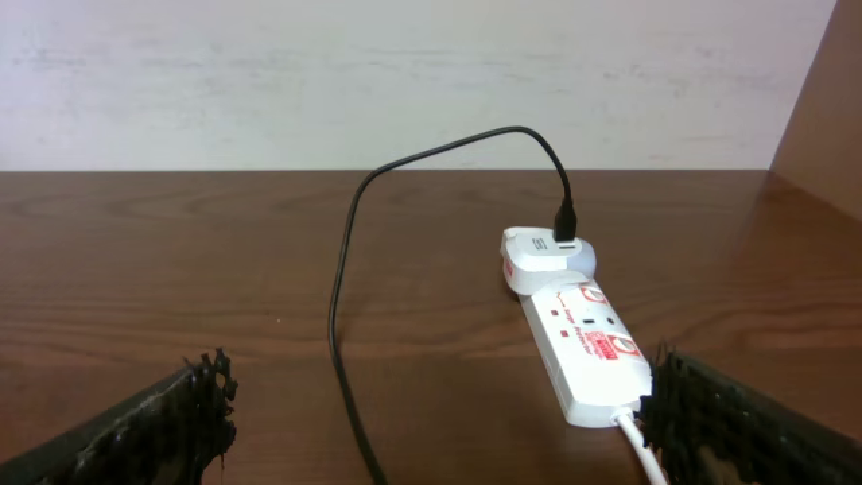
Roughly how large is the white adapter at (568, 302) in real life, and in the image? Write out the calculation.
Real span ≈ 15.2 cm
Edges: (537, 228), (617, 416)
Span in the image = √((617 − 537)² + (416 − 228)²) = 204 px
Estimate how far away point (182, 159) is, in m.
0.598
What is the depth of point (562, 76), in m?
0.571
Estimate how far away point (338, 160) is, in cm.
61.4
